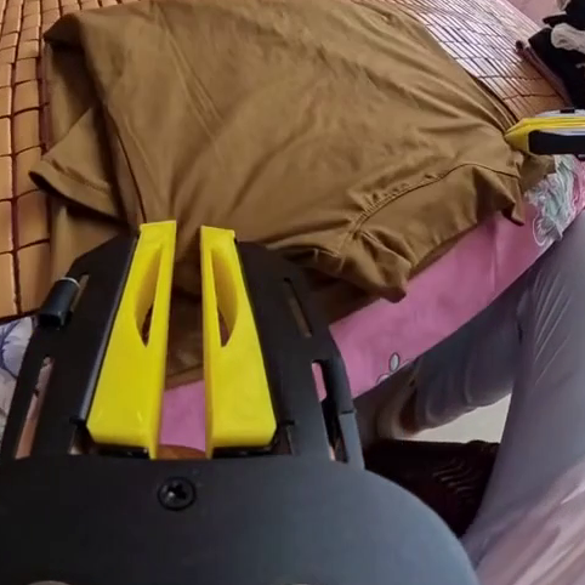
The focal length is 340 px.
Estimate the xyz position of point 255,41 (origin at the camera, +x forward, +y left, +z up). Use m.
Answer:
(0.270, 0.022, 0.237)

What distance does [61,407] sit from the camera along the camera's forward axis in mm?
58

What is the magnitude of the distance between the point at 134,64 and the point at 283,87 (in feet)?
0.428

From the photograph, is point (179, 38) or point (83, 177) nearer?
point (83, 177)

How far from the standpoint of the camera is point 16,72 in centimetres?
19.7

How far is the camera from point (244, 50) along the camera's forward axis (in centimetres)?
26.2

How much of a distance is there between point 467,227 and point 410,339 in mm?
102

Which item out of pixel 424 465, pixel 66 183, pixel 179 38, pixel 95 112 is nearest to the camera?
pixel 66 183

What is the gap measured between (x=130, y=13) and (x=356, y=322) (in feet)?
1.081

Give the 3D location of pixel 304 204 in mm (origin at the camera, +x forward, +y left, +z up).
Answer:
(229, -9, 59)

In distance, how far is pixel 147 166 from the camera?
0.627 feet

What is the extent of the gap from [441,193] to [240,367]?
256 millimetres

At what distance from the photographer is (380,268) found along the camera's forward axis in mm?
216

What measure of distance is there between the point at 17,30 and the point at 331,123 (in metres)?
0.378

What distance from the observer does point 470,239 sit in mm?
276

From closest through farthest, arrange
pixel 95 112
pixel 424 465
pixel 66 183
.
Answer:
1. pixel 66 183
2. pixel 95 112
3. pixel 424 465

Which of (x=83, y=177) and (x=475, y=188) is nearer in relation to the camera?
(x=83, y=177)

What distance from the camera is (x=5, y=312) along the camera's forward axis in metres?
0.147

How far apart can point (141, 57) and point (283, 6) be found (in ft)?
0.638

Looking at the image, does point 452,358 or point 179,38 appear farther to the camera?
point 452,358

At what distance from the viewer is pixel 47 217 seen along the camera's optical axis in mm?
173

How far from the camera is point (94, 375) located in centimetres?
6.5

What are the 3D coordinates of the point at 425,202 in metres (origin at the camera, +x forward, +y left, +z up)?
(0.263, -0.109, 0.067)
